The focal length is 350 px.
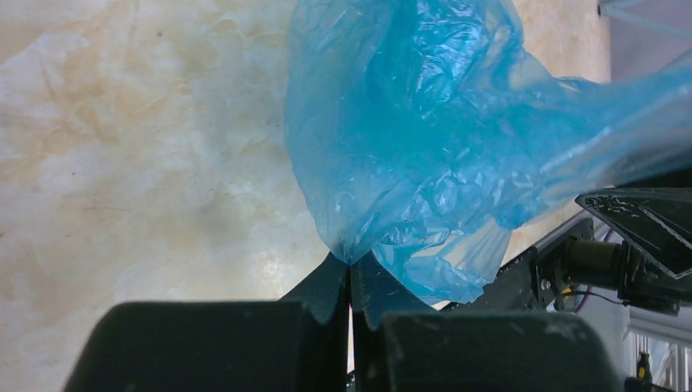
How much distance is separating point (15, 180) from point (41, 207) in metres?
0.014

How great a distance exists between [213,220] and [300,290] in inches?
5.15

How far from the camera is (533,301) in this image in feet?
1.447

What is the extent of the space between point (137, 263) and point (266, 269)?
0.072 m

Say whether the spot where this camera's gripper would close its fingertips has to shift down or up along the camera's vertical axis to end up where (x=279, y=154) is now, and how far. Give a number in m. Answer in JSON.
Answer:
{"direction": "up", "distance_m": 0.045}

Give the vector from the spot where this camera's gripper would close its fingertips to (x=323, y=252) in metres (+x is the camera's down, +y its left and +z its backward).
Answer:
(0.021, 0.020, -0.099)

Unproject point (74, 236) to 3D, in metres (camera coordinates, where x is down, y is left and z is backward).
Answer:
(0.019, 0.128, -0.161)

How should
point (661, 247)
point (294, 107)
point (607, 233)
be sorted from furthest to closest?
point (607, 233) > point (661, 247) > point (294, 107)

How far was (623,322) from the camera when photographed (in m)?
0.692

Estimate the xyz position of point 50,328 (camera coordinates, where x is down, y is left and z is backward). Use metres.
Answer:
(0.060, 0.136, -0.157)

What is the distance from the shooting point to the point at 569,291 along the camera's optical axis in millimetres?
495

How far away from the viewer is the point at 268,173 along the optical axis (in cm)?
22.0

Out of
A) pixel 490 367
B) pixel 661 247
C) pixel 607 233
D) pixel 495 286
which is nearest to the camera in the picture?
pixel 490 367

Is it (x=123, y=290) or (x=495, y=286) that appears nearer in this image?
(x=123, y=290)

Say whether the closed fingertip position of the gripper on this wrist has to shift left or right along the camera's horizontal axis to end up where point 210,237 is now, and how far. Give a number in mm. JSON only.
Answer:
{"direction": "left", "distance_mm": 80}

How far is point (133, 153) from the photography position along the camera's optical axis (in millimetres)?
174

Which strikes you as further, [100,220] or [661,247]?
[661,247]

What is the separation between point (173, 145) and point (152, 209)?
0.114 ft

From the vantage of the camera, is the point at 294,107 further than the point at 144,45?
Yes

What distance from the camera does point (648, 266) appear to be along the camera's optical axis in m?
0.398

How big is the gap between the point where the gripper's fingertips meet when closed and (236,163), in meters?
0.097

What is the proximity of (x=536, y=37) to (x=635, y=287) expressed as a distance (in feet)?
1.047

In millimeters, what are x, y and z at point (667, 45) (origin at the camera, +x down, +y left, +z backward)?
(-243, -510, -564)

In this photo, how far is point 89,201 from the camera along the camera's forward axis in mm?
164

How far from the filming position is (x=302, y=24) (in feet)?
0.750

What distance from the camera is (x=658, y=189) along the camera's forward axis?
0.231m

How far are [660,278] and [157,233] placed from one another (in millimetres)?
492
